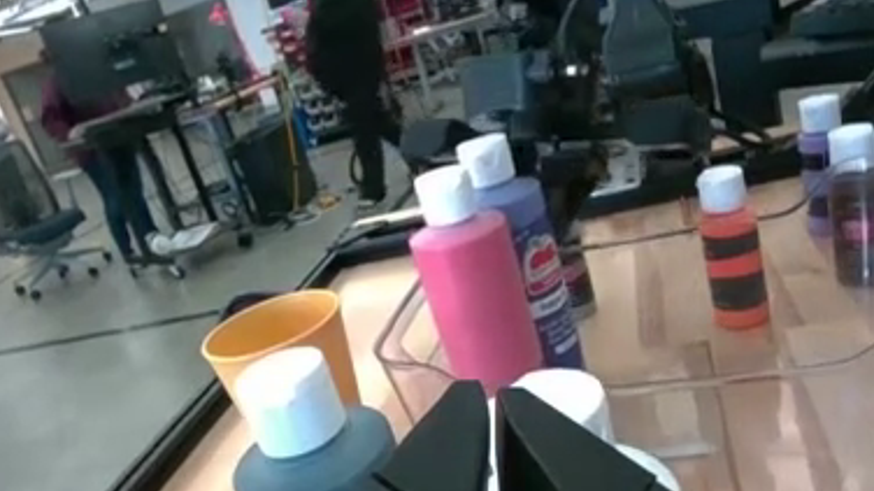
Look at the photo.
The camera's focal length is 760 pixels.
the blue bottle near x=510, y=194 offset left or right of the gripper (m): right by 0.035
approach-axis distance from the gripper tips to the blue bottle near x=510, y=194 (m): 0.282
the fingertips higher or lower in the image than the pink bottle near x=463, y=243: lower
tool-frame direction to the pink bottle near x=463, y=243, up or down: down
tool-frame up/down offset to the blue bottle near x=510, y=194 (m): down by 0.033
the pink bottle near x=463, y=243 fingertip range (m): 0.236
